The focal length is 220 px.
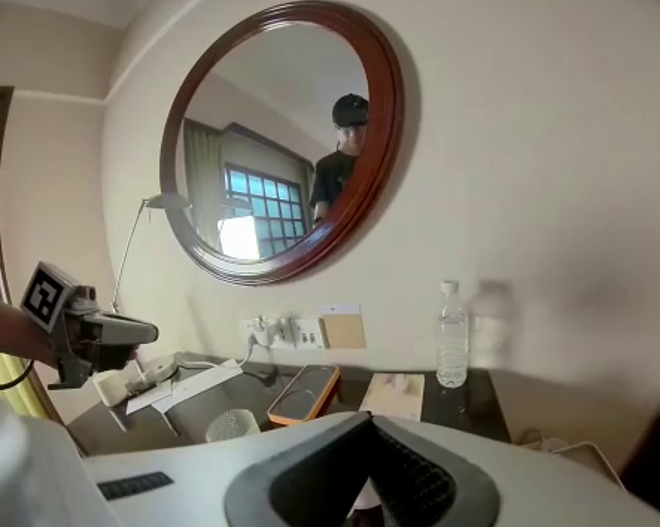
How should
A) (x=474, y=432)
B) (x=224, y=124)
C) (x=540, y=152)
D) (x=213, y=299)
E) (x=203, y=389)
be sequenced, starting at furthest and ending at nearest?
(x=213, y=299), (x=224, y=124), (x=203, y=389), (x=540, y=152), (x=474, y=432)

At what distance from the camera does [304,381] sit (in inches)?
18.96

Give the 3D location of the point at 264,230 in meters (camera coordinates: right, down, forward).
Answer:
(-0.167, -0.086, 0.579)

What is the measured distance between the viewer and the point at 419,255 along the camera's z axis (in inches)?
17.10

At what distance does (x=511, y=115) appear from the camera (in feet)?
1.052

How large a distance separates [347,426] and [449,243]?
1.352ft

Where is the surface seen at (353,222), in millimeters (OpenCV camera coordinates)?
(47, -84, 459)

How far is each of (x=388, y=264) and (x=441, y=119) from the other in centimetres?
31.7

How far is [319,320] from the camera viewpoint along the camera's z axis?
551mm

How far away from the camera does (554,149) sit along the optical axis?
0.292 m

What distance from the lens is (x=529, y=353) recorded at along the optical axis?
34.8 cm

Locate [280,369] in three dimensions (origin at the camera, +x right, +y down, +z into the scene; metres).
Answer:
(-0.148, 0.299, 0.598)

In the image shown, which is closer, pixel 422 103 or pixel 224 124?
pixel 422 103

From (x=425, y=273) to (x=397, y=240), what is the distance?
0.090 m

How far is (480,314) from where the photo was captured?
391mm

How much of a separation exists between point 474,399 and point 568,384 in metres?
0.308

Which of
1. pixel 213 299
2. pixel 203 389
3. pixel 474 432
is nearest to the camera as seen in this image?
pixel 474 432

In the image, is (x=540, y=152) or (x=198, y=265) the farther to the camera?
(x=198, y=265)

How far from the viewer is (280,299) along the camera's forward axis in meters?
0.595

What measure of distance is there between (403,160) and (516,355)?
490mm

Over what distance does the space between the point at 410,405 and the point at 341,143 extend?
0.543 metres

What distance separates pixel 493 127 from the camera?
0.340 m
